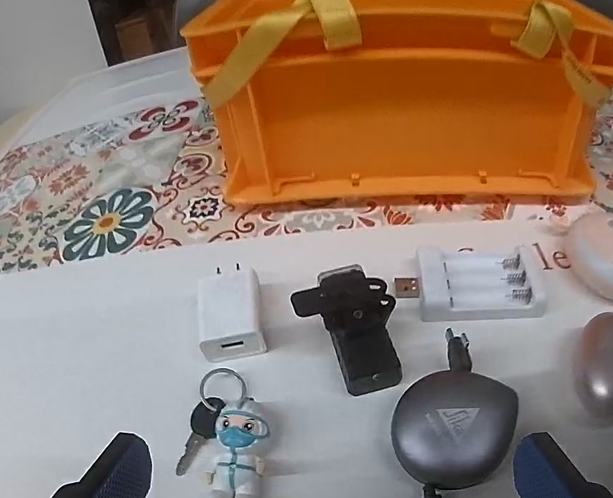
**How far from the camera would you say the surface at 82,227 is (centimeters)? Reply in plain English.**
From the lens, the surface at 82,227 is about 36.1 cm away.

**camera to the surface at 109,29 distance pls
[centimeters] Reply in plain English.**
The surface at 109,29 lies at roughly 121.1 cm from the camera.

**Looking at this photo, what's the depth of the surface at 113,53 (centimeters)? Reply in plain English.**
The surface at 113,53 lies at roughly 126.5 cm from the camera.

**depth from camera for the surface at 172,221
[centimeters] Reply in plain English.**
The z-distance from the camera to the surface at 172,221 is 34.3 cm.

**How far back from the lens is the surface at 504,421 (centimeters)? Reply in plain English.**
Along the camera's viewing axis, the surface at 504,421 is 16.4 cm out.

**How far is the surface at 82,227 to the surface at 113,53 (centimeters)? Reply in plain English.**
The real-world distance between the surface at 82,227 and the surface at 113,53 is approximately 119.2 cm.

